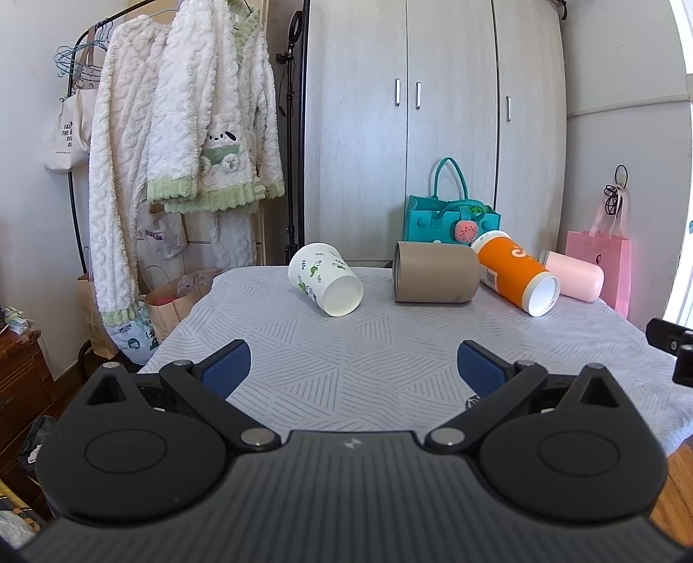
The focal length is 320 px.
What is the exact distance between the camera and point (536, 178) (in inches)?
42.79

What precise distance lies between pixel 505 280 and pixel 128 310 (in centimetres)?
91.7

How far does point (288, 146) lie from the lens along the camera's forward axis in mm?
1130

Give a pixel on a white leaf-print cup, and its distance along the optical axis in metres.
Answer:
(326,278), 0.351 metres

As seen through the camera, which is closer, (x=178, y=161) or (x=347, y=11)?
(x=178, y=161)

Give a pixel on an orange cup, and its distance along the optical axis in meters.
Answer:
(514, 274), 0.384 meters

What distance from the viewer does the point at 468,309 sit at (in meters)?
0.387

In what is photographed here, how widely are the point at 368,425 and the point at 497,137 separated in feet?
3.751

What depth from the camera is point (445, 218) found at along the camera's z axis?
90.7 cm

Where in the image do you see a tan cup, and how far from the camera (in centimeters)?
(435, 276), 37.5 centimeters

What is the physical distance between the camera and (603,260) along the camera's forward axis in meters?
0.807

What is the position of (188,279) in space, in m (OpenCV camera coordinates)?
(-0.589, 0.039, 1.073)

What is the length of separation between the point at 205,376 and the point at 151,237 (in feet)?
4.250

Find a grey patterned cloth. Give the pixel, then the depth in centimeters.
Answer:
(368,347), 30.6 centimeters

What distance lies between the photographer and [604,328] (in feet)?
1.070

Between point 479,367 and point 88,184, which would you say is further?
point 88,184

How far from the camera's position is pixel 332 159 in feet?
3.397

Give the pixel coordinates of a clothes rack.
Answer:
[71, 195]

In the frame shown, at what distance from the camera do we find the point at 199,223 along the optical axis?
4.012 feet

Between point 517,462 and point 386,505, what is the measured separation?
0.087 ft

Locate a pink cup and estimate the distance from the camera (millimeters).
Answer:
(574, 276), 409 millimeters

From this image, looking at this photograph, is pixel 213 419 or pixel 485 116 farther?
pixel 485 116

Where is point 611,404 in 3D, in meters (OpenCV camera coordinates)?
(0.074, 0.039, 0.063)
